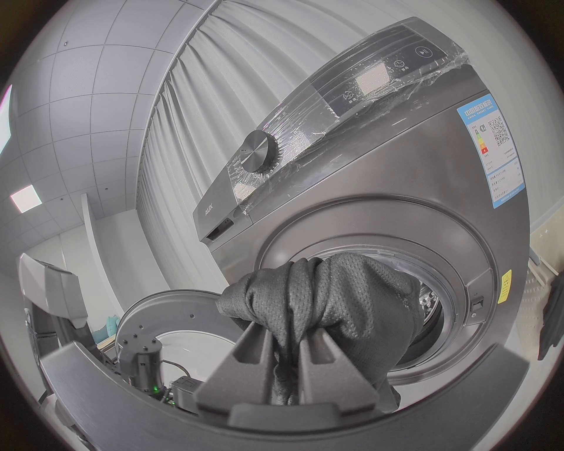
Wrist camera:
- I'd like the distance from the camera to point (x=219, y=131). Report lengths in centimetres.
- 90.1 centimetres
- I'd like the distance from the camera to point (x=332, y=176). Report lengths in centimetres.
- 16.6 centimetres
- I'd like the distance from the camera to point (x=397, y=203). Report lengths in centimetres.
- 14.1 centimetres
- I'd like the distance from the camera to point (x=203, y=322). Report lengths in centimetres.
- 26.4 centimetres
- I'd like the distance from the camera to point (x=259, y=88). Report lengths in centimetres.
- 69.8 centimetres
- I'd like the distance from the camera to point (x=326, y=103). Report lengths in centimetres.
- 13.8 centimetres
